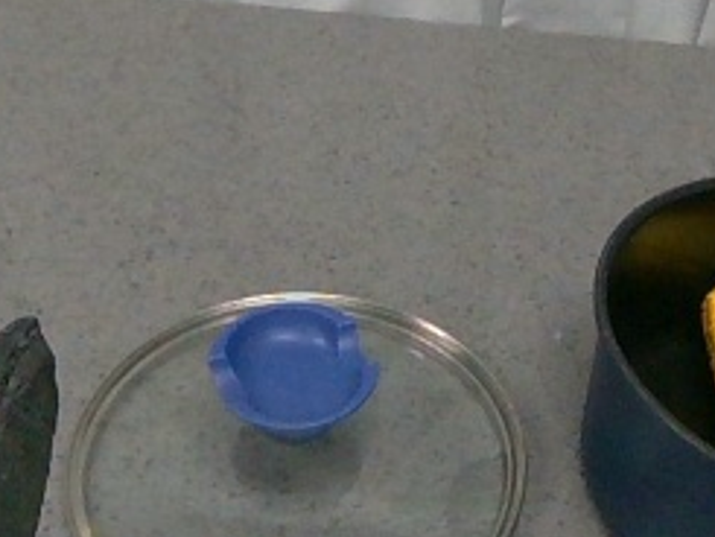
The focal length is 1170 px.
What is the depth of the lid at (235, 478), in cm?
43.0
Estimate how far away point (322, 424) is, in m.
0.385
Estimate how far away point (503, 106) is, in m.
0.668
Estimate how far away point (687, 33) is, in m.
0.744
